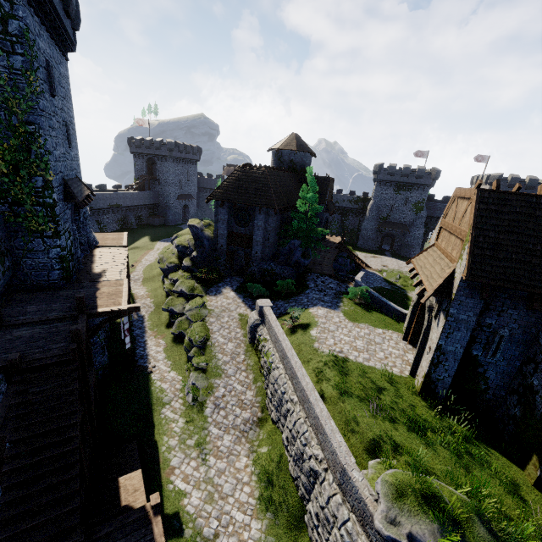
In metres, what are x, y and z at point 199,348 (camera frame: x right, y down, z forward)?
(-5.03, 5.44, 19.03)

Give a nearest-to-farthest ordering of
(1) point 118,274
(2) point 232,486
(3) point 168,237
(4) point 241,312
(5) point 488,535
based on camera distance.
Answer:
(5) point 488,535
(2) point 232,486
(1) point 118,274
(4) point 241,312
(3) point 168,237

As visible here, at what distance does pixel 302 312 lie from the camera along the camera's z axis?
19797 millimetres

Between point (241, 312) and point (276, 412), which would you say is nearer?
point (276, 412)

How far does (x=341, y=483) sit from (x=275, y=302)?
14300 millimetres

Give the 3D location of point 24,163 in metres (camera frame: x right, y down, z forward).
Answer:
(-11.74, -5.15, 12.94)

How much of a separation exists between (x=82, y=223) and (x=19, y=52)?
10873 mm

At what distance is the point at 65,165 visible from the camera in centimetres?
1672

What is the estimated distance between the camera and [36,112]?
1263 cm

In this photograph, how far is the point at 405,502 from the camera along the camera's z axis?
753cm

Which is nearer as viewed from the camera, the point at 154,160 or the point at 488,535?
the point at 488,535

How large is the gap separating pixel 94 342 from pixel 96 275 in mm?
4242

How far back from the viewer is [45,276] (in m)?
14.9

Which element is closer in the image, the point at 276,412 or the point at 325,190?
the point at 276,412

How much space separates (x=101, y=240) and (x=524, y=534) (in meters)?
29.4

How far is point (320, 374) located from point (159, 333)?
47.0 feet

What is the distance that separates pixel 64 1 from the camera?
15.5 meters

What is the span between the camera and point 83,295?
498 inches

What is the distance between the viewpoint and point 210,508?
11.3 meters

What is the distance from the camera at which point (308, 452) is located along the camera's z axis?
1079 cm

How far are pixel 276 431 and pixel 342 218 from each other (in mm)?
54734

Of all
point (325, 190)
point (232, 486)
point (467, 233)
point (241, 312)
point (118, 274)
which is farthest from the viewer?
point (325, 190)

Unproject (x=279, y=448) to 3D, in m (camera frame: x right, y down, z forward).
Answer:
(0.42, 8.45, 12.91)
